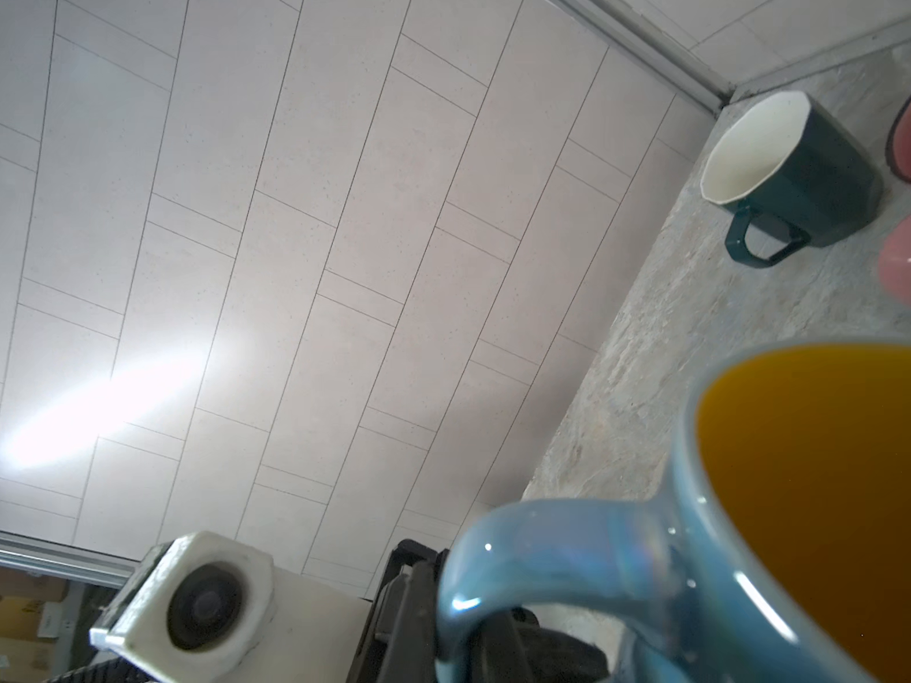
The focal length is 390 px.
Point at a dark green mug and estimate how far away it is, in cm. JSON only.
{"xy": [791, 173], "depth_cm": 28.3}
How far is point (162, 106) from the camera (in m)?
0.502
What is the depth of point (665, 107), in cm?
57.2
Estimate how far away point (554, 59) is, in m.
0.537
